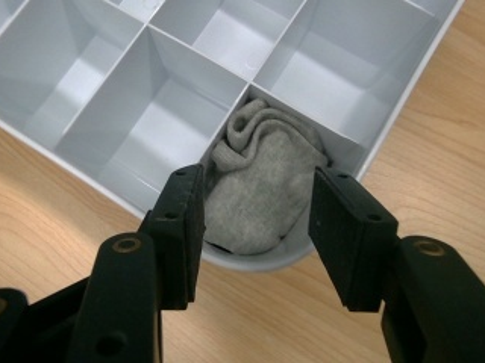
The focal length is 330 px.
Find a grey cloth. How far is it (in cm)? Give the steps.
Pixel: (269, 153)
Endpoints: (223, 246), (292, 116)
Apparent size = sqrt((292 - 223)^2 + (246 - 116)^2) = 147 px
Actual size ≈ 7.3 cm
Distance from the camera = focal length * actual size / apparent size = 330 * 7.3 / 147 = 16.4 cm
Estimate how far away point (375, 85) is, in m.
0.208
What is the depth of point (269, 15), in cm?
22.6
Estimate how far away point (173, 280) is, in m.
0.073
